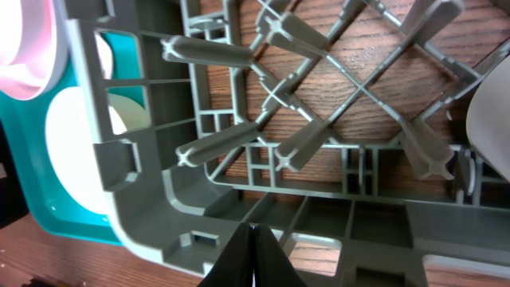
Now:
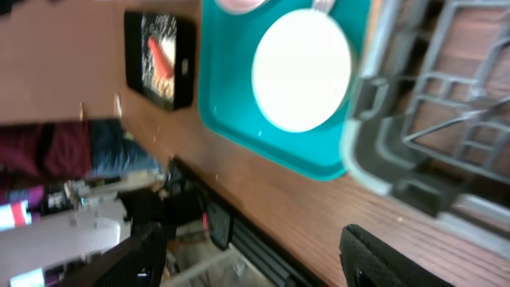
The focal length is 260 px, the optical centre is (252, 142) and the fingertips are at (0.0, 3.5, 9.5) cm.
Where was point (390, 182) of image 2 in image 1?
[159, 249]
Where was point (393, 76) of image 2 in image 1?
[146, 128]
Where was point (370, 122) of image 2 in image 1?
[133, 185]
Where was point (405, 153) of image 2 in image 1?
[208, 194]
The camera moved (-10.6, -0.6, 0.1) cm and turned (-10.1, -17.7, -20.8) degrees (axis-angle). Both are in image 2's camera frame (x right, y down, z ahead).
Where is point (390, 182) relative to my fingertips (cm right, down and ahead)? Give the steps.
Match in image 1: (159, 249)
Lens distortion: small
With the camera's turn undone = (159, 249) rotated by (10.1, 17.7, 20.8) degrees = (224, 172)
Disparity in x = 224 - 390 = -166 px
Pixels from centre = 224 - 252 = -28 px
Depth = (focal length * move right - pixels from centre * move ahead) / disparity = (260 * (-10.6) - (-28) * 0.1) / (-166) = (-2756 - (-2.8)) / (-166) = -2753.2 / (-166) = 16.6 cm
Right of the camera = (x - centre x) * depth / focal length = (390 - 252) * 16.6 / 260 = 8.8 cm
Down from the camera = (y - centre y) * depth / focal length = (182 - 142) * 16.6 / 260 = 2.6 cm
From the fingertips = (right, down, depth) - fingertips = (8.8, 2.6, 16.6) - (0.0, 3.5, 9.5) = (8.8, -0.9, 7.1) cm
Would closing now pinch that exact spot? no
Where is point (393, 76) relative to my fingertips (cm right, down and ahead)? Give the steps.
Match in image 1: (146, 128)
Lens distortion: small
With the camera's turn undone = (146, 128) rotated by (10.1, 17.7, 20.8) degrees = (247, 63)
Disparity in x = 247 - 393 = -146 px
Pixels from centre = 247 - 252 = -5 px
Depth = (focal length * move right - pixels from centre * move ahead) / disparity = (260 * (-10.6) - (-5) * 0.1) / (-146) = (-2756 - (-0.5)) / (-146) = -2755.5 / (-146) = 18.9 cm
Right of the camera = (x - centre x) * depth / focal length = (393 - 252) * 18.9 / 260 = 10.2 cm
Down from the camera = (y - centre y) * depth / focal length = (76 - 142) * 18.9 / 260 = -4.8 cm
From the fingertips = (right, down, depth) - fingertips = (10.2, -4.8, 18.9) - (0.0, 3.5, 9.5) = (10.2, -8.3, 9.4) cm
Would closing now pinch that exact spot? no
